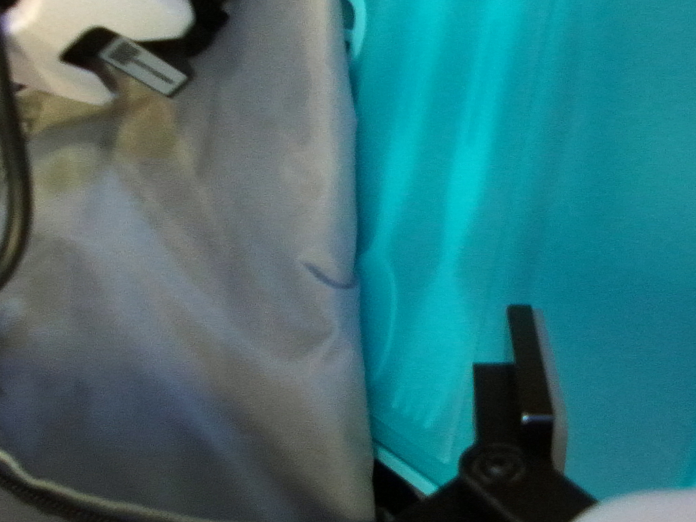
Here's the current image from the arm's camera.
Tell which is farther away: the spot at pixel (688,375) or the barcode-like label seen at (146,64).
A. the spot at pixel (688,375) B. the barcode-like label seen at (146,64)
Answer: B.
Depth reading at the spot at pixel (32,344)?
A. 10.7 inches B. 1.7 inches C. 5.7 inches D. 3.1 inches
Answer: A.
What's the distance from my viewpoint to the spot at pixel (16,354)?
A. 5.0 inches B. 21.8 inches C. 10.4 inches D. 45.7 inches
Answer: C.
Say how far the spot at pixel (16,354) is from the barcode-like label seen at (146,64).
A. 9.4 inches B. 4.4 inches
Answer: B.
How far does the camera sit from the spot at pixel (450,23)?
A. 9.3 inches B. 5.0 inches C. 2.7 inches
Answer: A.
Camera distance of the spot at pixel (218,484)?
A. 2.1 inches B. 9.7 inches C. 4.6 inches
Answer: B.
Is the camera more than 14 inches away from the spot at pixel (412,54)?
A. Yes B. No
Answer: B.
